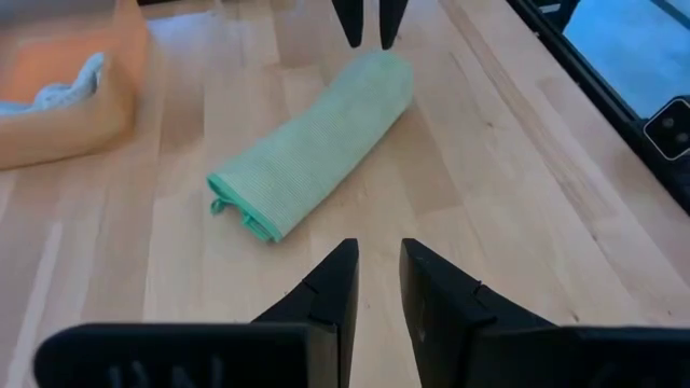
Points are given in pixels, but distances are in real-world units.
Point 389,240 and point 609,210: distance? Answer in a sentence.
Point 389,240 and point 609,210 sit about 8.0 in from each other.
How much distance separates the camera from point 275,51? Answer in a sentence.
In camera coordinates, point 275,51 has a depth of 17.8 in.
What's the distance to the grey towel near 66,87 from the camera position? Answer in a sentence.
The image puts the grey towel near 66,87 at a depth of 13.7 in.
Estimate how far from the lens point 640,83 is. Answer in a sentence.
Measured from the camera, point 640,83 is 15.8 in away.
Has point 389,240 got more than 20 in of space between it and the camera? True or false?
False
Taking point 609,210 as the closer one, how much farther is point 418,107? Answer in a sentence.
The front-to-back separation from point 609,210 back to point 418,107 is 3.0 in.
